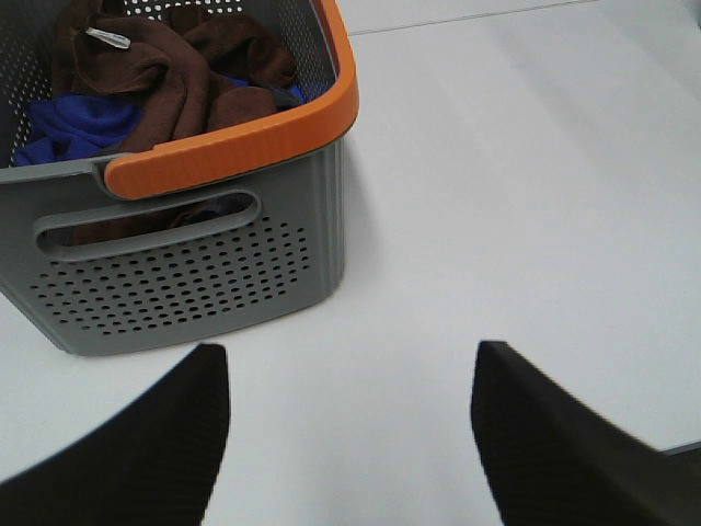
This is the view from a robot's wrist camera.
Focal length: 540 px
- If I add a logo on one half, which half makes it overlap the part of the towel at pixel [192, 78], left or right?
A: left
B: right
- A: left
- For the blue cloth at pixel [66, 126] to come early in a sideways sweep across the picture, which side should the sweep start on, left or right?
A: right
B: left
- B: left
- To group a napkin with the blue cloth at pixel [66, 126], which side of the photo, right or left, should it be placed on?
A: right
B: left
- B: left
